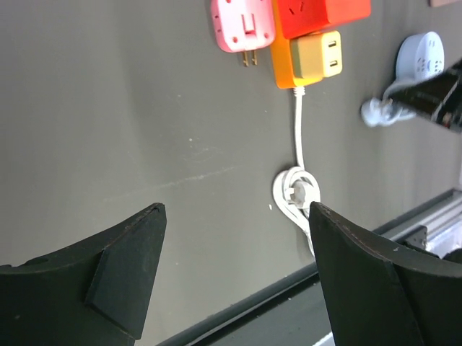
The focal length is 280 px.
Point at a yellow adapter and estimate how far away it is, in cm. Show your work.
Location: (316, 53)
Opposite edges: (293, 58), (341, 53)
Apparent span = √((341 - 293)² + (58 - 53)²) = 48 px
Real span ≈ 4.7 cm
Distance from the camera = focal length · real span / apparent span = 280 · 4.7 / 48 = 27.4 cm
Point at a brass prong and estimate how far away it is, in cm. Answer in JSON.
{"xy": [244, 53], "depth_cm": 30.2}
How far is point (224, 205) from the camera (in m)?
0.331
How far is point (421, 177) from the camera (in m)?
0.564
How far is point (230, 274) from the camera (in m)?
0.358
